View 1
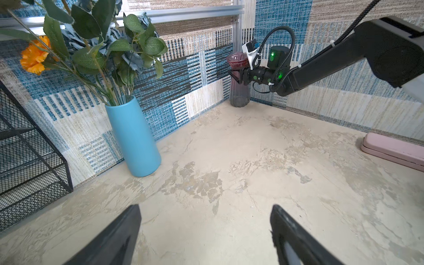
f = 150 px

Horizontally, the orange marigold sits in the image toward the left.
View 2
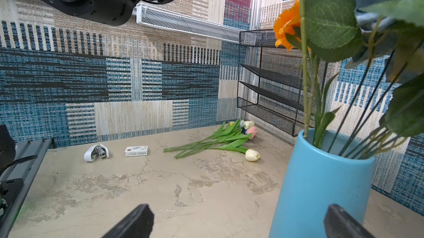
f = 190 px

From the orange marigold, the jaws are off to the left as seen in the photo.
